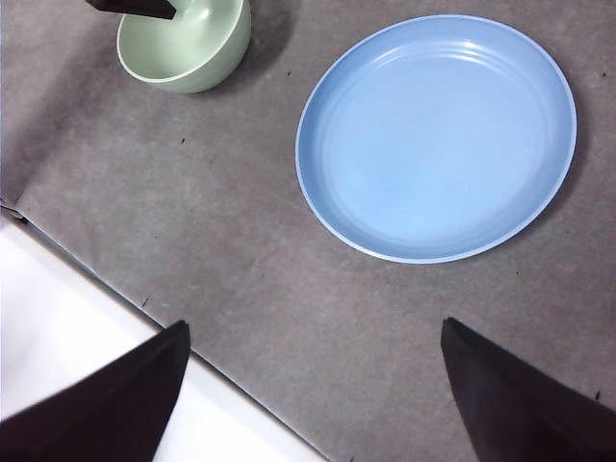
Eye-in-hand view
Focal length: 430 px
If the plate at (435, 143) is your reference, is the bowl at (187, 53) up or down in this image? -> up
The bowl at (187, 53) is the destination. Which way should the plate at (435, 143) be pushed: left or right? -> left
